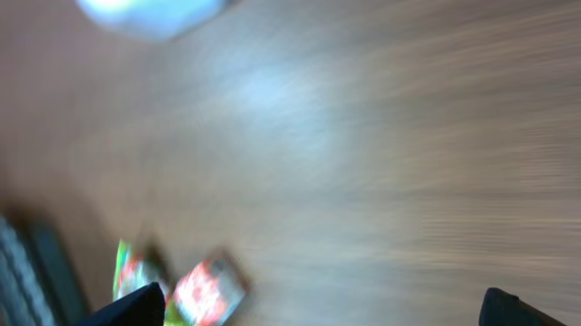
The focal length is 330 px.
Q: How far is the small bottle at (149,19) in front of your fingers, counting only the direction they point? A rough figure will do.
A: around 0.20 m
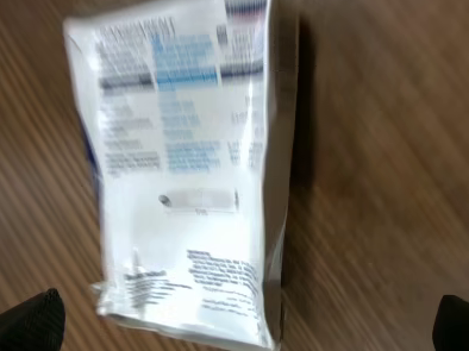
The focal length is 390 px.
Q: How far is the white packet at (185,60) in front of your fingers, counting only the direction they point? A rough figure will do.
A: around 0.04 m
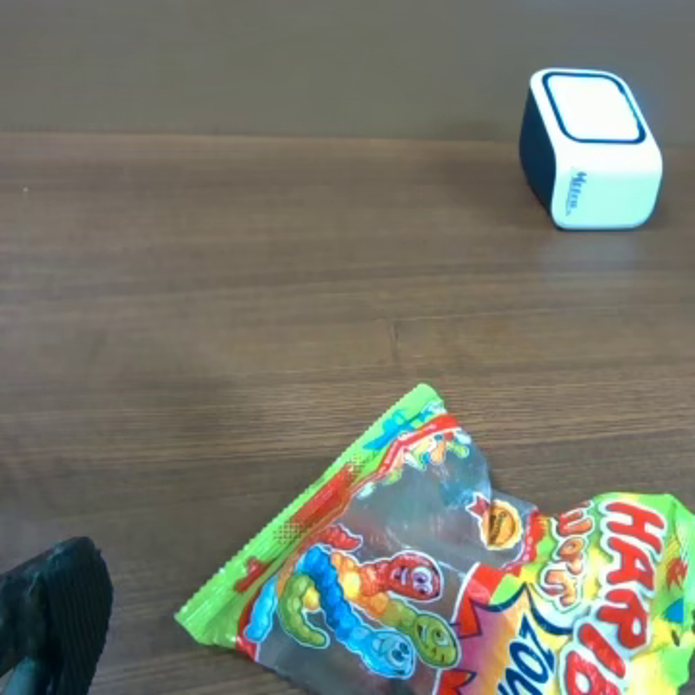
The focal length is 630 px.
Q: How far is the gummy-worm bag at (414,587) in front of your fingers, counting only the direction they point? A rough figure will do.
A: around 0.07 m
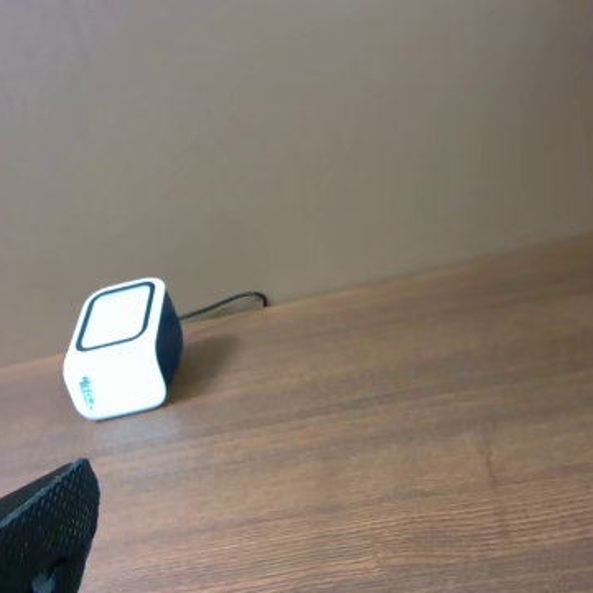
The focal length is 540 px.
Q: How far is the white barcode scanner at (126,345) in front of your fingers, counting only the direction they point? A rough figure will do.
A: around 0.35 m
